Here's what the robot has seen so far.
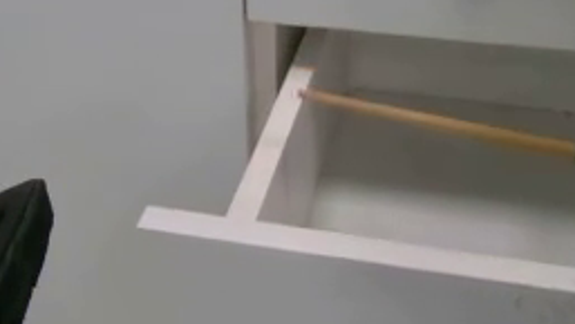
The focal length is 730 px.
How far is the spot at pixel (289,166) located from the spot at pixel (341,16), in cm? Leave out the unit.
11.0
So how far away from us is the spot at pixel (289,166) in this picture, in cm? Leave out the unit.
51.1
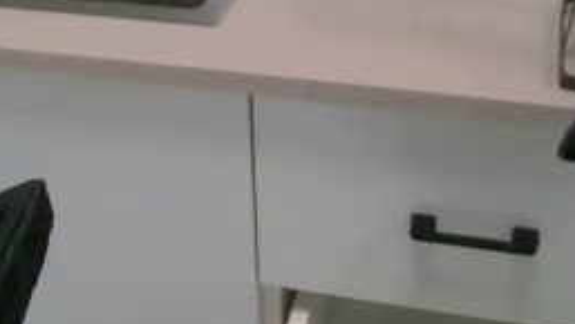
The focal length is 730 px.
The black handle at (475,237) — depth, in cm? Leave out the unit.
58.8
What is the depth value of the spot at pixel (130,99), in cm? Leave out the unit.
59.7
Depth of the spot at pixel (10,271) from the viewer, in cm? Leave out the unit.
10.8
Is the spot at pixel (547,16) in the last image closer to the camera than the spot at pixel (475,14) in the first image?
no
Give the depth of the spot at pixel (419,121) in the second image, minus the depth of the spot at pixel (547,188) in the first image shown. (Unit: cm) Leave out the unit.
-10.2
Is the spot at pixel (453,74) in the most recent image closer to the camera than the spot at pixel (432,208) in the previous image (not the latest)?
yes
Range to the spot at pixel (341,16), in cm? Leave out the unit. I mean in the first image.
52.5
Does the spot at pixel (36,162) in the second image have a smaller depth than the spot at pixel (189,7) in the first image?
no
